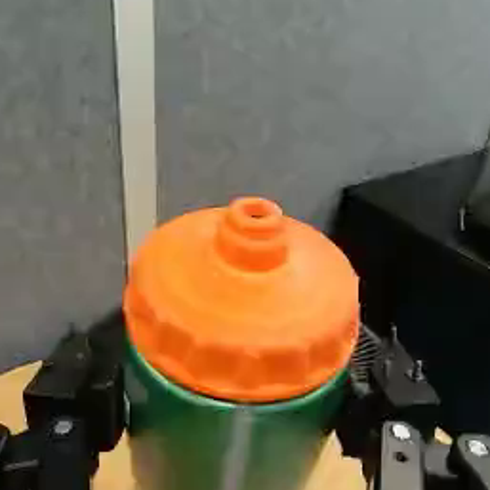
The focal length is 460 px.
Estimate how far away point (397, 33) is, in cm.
65.7
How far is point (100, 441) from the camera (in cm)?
13.4
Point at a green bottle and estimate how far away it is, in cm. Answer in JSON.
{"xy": [241, 296], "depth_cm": 11.8}
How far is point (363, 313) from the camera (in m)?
0.766
